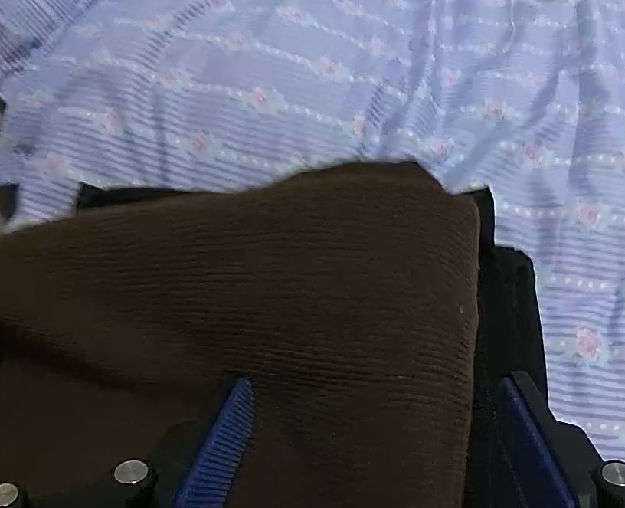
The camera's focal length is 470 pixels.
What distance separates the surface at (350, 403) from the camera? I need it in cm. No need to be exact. roughly 13 centimetres
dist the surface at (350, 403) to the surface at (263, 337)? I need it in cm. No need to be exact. roughly 3 centimetres
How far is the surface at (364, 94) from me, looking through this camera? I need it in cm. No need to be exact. roughly 38 centimetres
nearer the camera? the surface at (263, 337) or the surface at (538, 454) the surface at (538, 454)
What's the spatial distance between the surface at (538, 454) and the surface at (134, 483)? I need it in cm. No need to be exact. roughly 7 centimetres
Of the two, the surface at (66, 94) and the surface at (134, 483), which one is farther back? the surface at (66, 94)
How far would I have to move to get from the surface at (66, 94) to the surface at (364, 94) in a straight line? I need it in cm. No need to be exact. roughly 28 centimetres
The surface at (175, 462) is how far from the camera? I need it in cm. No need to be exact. roughly 8 centimetres
